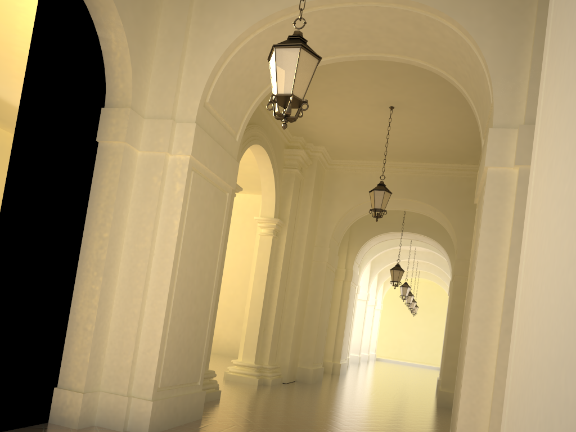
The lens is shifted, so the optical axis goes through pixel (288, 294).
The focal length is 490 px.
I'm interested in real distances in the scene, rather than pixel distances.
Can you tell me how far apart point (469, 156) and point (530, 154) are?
27.5 feet

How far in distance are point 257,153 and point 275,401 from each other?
19.2ft

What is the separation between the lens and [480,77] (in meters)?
5.86

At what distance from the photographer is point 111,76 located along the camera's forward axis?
6248mm

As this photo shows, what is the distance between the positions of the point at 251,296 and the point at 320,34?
717 centimetres

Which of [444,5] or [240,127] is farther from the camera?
[240,127]

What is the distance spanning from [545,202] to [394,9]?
526 centimetres

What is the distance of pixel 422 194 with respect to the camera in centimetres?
1388

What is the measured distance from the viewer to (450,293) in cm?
1770

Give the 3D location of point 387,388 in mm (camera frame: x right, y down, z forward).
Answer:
(3204, 3046, 15897)

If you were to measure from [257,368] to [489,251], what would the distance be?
804cm

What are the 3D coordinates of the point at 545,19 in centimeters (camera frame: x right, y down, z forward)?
(271, -289, 519)

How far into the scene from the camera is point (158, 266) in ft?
20.7

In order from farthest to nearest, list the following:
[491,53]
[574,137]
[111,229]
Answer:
1. [111,229]
2. [491,53]
3. [574,137]

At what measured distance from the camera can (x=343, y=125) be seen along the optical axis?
474 inches

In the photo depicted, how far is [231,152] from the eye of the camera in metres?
7.51

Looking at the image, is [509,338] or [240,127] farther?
[240,127]

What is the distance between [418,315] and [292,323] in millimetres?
27837

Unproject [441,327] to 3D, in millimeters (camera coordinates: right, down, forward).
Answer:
(12115, 2559, 38791)

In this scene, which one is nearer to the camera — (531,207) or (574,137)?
(574,137)

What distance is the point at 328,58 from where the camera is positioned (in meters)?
7.34

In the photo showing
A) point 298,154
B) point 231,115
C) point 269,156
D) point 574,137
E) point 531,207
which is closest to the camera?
point 574,137

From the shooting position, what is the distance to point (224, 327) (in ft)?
65.8
